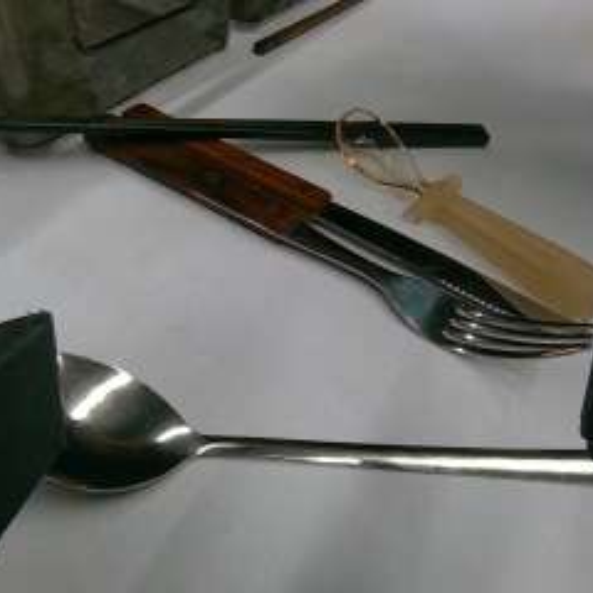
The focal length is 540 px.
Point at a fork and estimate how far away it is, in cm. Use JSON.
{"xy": [468, 329], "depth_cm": 17.9}
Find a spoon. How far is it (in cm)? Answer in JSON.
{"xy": [134, 441], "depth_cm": 13.7}
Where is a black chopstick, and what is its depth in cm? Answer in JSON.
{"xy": [302, 129], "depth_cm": 23.7}
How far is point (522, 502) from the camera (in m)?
0.146
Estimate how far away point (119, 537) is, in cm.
12.8
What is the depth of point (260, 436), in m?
0.150
